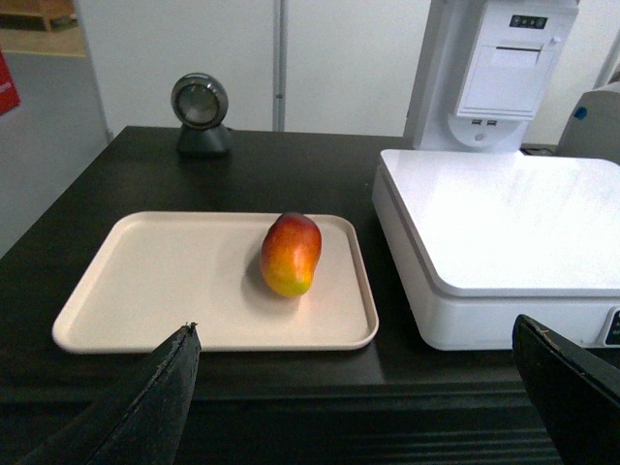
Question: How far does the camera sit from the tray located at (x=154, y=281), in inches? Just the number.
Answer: 16.6

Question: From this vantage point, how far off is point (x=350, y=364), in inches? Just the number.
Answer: 14.0

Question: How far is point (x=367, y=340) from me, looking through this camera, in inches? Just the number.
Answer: 14.2

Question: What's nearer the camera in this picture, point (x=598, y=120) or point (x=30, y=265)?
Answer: point (x=30, y=265)

